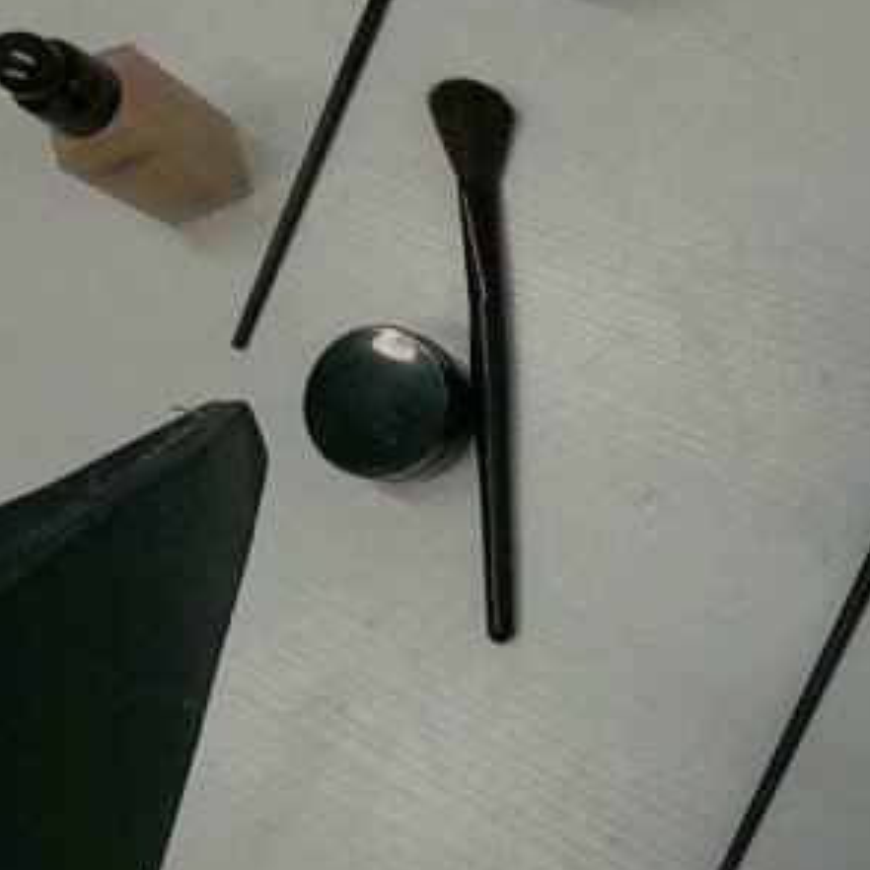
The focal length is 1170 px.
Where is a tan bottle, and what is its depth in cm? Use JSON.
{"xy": [131, 134], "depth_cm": 33.7}
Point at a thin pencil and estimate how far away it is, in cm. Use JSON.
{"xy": [824, 682], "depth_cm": 33.0}
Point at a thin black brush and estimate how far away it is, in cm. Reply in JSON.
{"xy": [474, 119], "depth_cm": 37.3}
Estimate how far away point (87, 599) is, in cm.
10.2
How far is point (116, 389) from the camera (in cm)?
38.7
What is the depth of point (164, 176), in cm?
35.8
